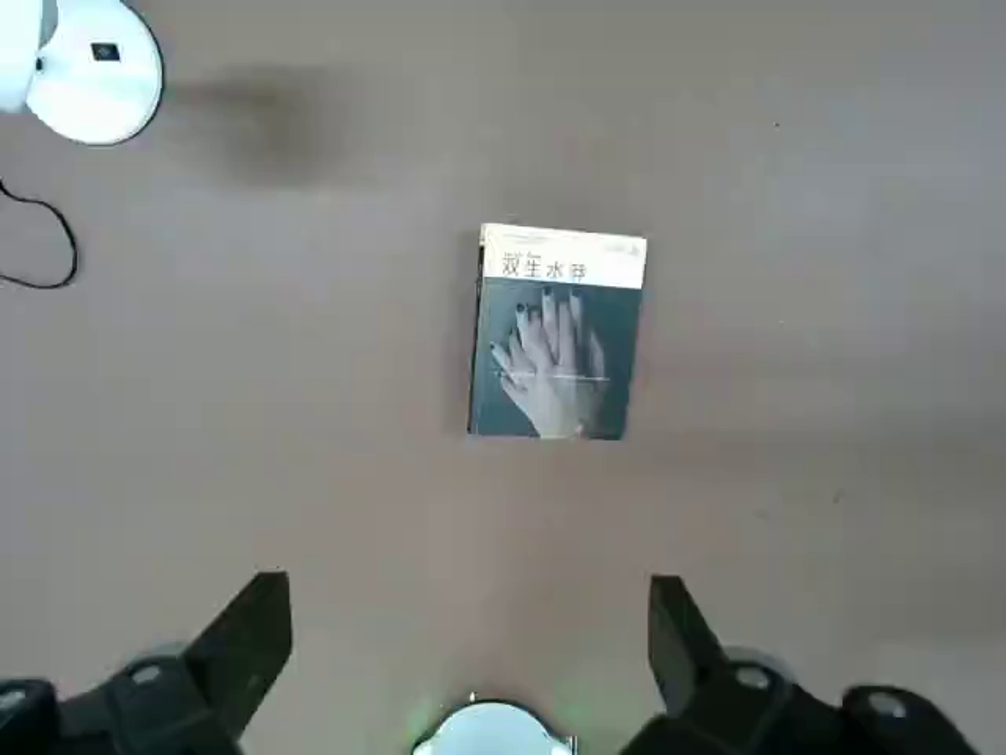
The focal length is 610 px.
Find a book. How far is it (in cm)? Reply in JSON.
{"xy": [560, 291], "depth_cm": 60.7}
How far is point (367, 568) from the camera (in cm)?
69.3
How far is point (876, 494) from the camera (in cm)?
66.6
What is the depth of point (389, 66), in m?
0.591
